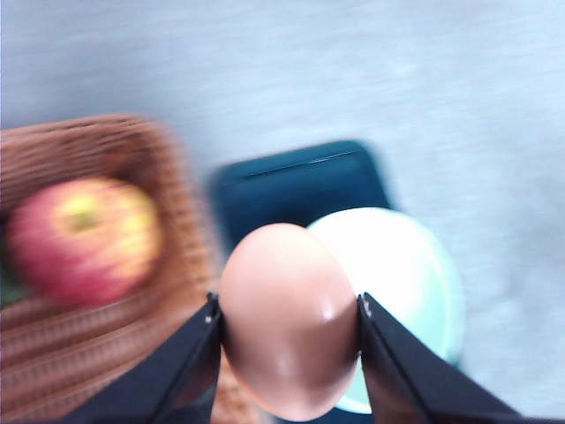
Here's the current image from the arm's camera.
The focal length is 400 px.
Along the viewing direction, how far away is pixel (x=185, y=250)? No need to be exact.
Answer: Roughly 25 centimetres
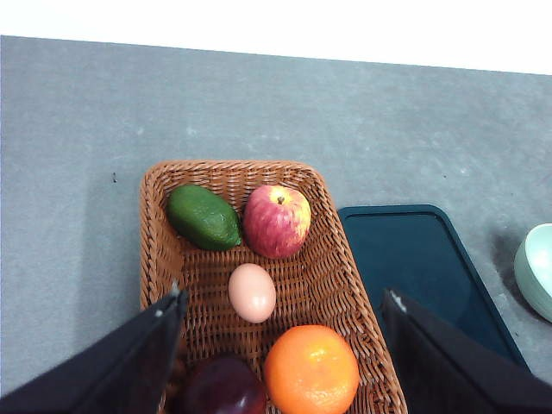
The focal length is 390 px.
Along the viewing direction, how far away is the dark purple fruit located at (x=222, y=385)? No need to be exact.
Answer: Roughly 28 centimetres
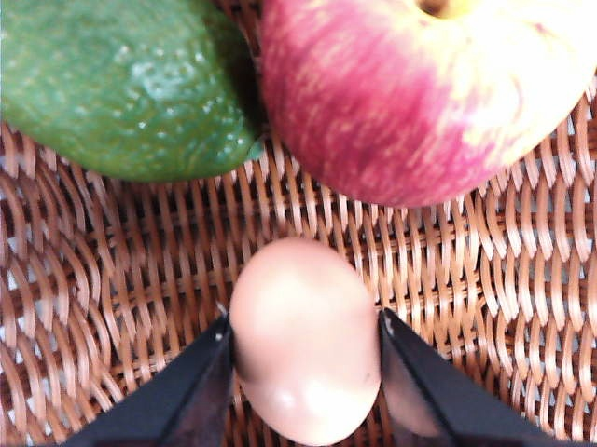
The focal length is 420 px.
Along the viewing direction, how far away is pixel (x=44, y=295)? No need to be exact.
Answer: Roughly 12 centimetres
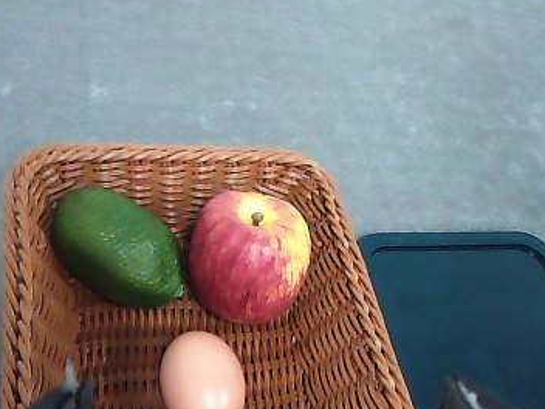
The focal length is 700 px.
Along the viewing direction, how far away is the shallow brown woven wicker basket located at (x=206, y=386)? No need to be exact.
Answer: Roughly 35 centimetres
